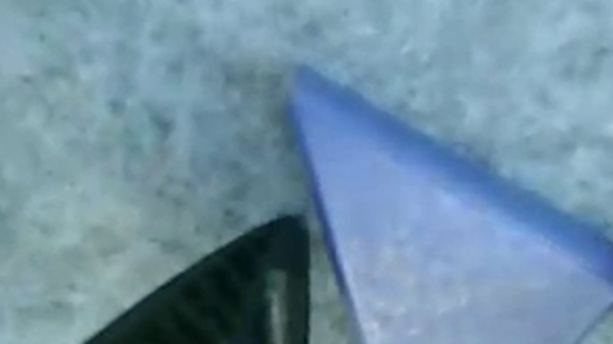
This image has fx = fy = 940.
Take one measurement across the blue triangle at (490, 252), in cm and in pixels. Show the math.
True size ~ 3.2 cm
Opposite edges: (346, 295), (587, 224)
Size in pixels = sqrt((587 - 346)**2 + (295 - 224)**2) = 251 px
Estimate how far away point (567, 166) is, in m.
0.12
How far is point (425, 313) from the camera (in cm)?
11.0
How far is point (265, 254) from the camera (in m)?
0.11
